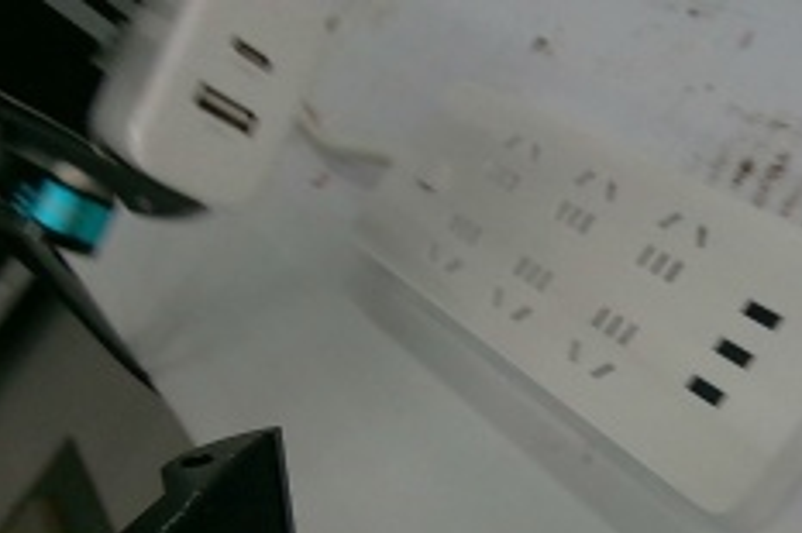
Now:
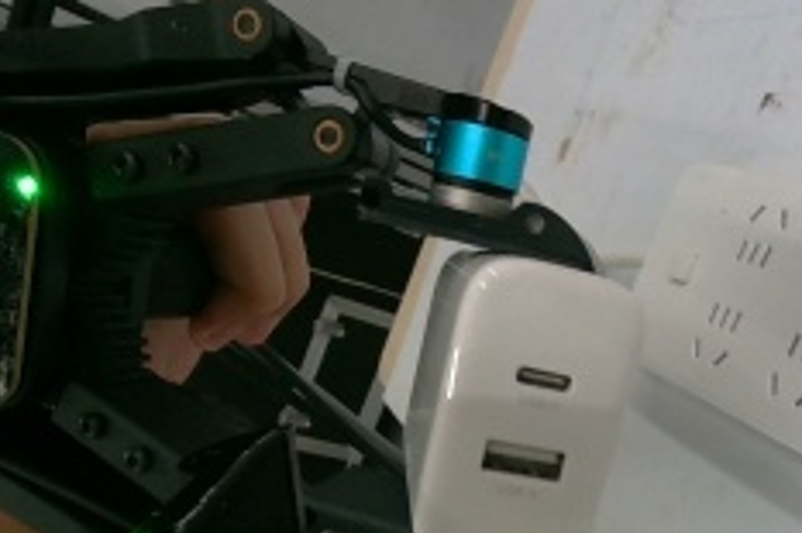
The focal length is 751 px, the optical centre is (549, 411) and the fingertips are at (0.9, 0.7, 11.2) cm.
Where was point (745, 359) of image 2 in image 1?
[475, 270]
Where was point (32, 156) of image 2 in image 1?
out of view
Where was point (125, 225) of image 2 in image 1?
out of view
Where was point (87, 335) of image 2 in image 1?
out of view
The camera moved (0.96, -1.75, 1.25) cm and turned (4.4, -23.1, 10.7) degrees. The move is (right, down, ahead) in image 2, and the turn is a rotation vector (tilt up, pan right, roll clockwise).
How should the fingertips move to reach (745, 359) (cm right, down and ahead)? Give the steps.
Same point in image 1: (475, 270)
Lens distortion: small
Without the rotation = (475, 270) rotated by (-4.4, 23.1, -10.7) degrees = (762, 313)
Disparity in y = 313 - 359 = -46 px
Pixels from centre = 313 - 411 = -98 px
Depth = (focal length * move down - pixels from centre * move ahead) / disparity = (751 * (-1.75) - (-98) * 1.25) / (-46) = (-1314.25 - (-122.5)) / (-46) = -1191.75 / (-46) = 25.9 cm
Right of the camera = (x - centre x) * depth / focal length = (745 - 549) * 25.9 / 751 = 6.8 cm
Down from the camera = (y - centre y) * depth / focal length = (359 - 411) * 25.9 / 751 = -1.8 cm
Offset = (right, down, depth) - fingertips = (6.8, -1.8, 25.9) - (0.9, 0.7, 11.2) = (5.9, -2.5, 14.7) cm
Between the fingers? no
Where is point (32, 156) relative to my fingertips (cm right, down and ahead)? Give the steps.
Same point in image 1: out of view, so can't triangulate
Depth: about 12.2 cm
Right of the camera = (x - centre x) * depth / focal length = (32 - 549) * 12.2 / 751 = -8.4 cm
Down from the camera = (y - centre y) * depth / focal length = (156 - 411) * 12.2 / 751 = -4.1 cm
Offset = (right, down, depth) - fingertips = (-8.4, -4.1, 12.2) - (0.9, 0.7, 11.2) = (-9.3, -4.8, 1.0) cm
Between the fingers? no
